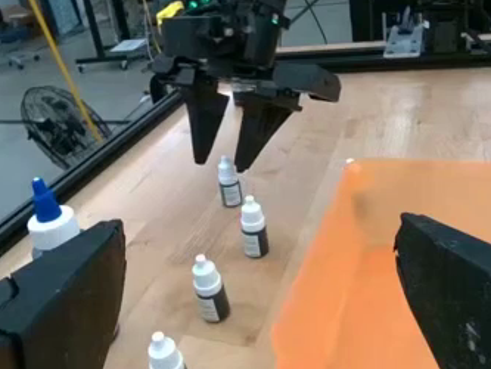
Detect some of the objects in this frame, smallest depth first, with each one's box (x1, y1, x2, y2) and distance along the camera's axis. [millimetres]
white bottle with blue cap: [27, 177, 80, 258], 275 mm
small white dropper bottle: [192, 254, 230, 323], 305 mm
small white dropper bottle: [240, 195, 270, 258], 355 mm
black floor fan: [21, 86, 112, 170], 2161 mm

